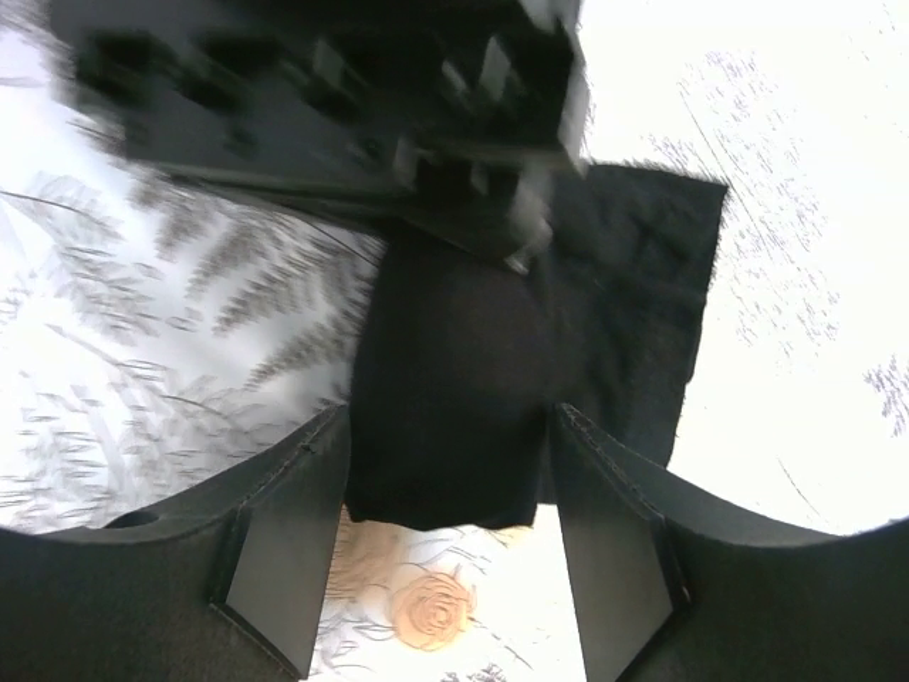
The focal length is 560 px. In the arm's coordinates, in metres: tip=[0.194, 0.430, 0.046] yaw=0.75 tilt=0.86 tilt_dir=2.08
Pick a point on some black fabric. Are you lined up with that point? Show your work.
Black fabric: at (472, 347)
Going straight down, the gripper lands at: (449, 419)
Gap right in the picture ~ 0.005 m
Gap up in the picture ~ 0.020 m
Picture right, in the arm's axes = (cos(yaw), sin(yaw)) = (cos(0.75), sin(0.75)) = (0.732, 0.682)
Picture up, in the arm's axes = (-sin(yaw), cos(yaw)) = (-0.682, 0.732)
Move = gap right * picture right + gap up * picture up = 0.005 * (0.732, 0.682) + 0.020 * (-0.682, 0.732) = (-0.010, 0.018) m
Goal = tip + move = (0.194, 0.430) + (-0.010, 0.018) = (0.184, 0.448) m
Length of the move = sqrt((-0.010)**2 + 0.018**2) = 0.021 m
Lined up (within 0.02 m)? 0.021 >= 0.02, so no
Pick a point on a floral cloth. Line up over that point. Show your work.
Floral cloth: at (178, 326)
Going straight down, the gripper lands at: (449, 419)
Gap right in the picture ~ -0.072 m
Gap up in the picture ~ 0.024 m
Picture right, in the arm's axes = (cos(yaw), sin(yaw)) = (cos(0.75), sin(0.75)) = (0.732, 0.682)
Picture up, in the arm's axes = (-sin(yaw), cos(yaw)) = (-0.682, 0.732)
Move = gap right * picture right + gap up * picture up = -0.072 * (0.732, 0.682) + 0.024 * (-0.682, 0.732) = (-0.069, -0.032) m
Goal = tip + move = (0.194, 0.430) + (-0.069, -0.032) = (0.125, 0.398) m
Length of the move = sqrt((-0.069)**2 + (-0.032)**2) = 0.076 m
Lined up already (within 0.02 m)? 0.076 >= 0.02, so no
